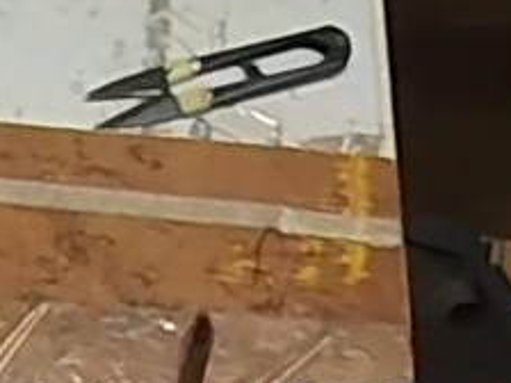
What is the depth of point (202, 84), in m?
0.482
